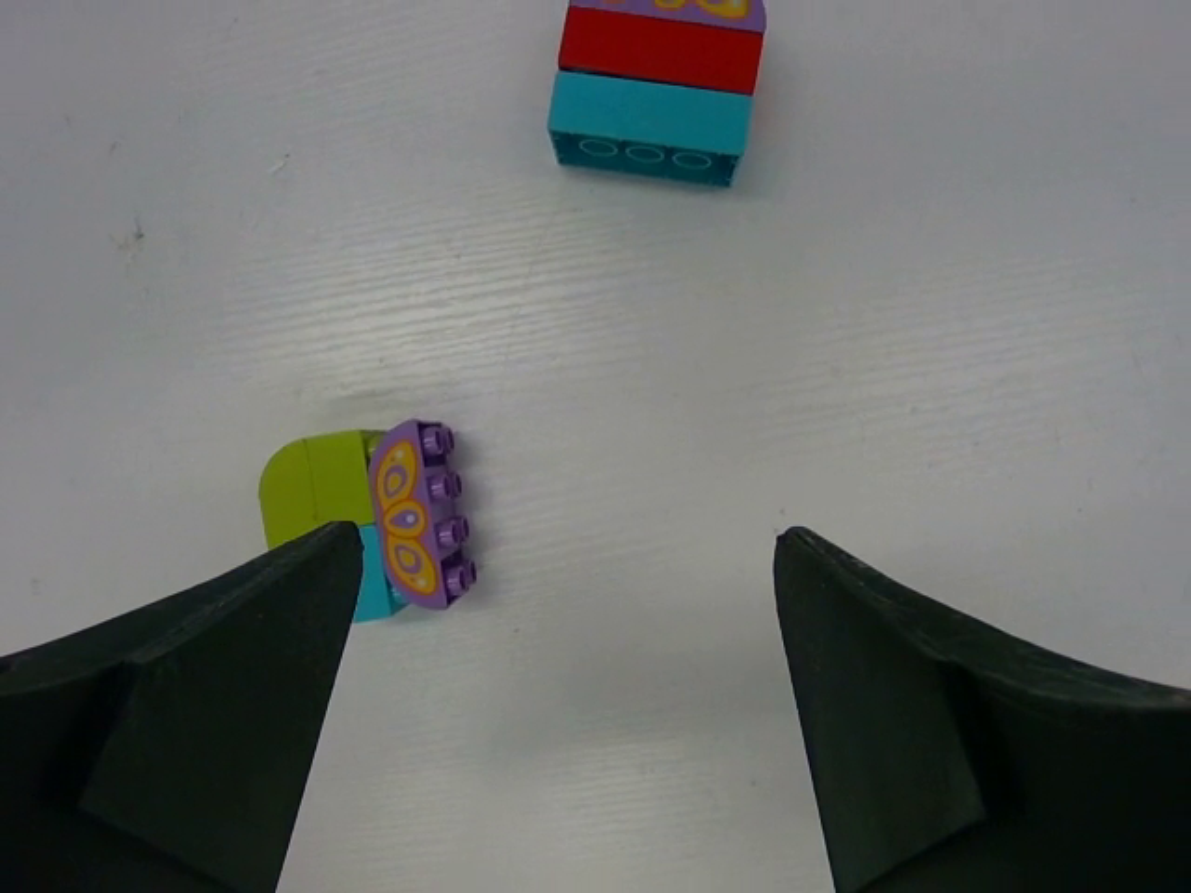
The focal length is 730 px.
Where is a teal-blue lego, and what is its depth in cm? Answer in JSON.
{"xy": [622, 125], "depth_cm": 23.0}
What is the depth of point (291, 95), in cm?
26.8
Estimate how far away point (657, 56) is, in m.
0.228
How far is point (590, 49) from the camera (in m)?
0.229
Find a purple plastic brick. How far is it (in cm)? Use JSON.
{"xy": [436, 492], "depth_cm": 23.9}
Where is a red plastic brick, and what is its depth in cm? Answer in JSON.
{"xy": [605, 41], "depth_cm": 22.9}
